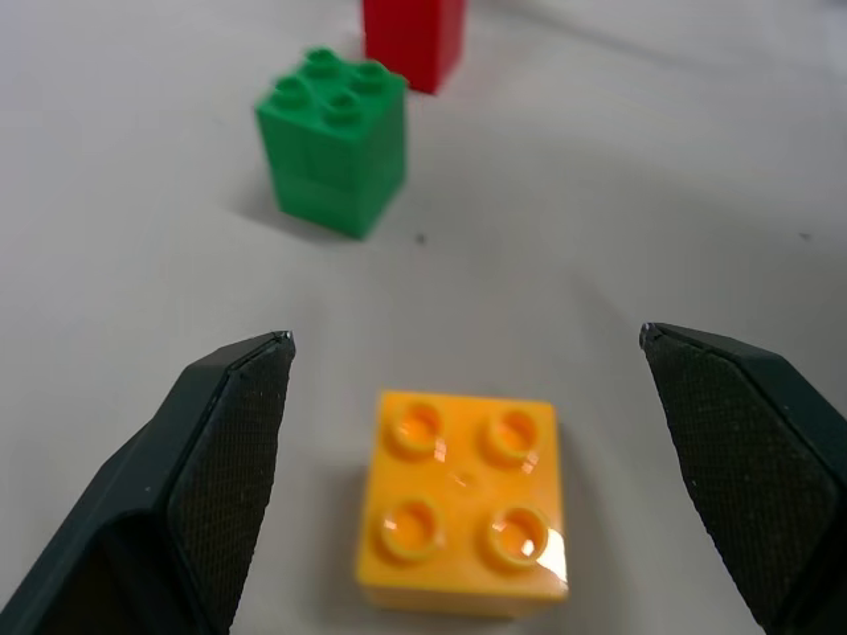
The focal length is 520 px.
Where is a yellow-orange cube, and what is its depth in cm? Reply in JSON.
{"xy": [467, 503], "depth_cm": 8.9}
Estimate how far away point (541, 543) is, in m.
0.08
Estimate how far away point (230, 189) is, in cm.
17.4
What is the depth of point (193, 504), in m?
0.06
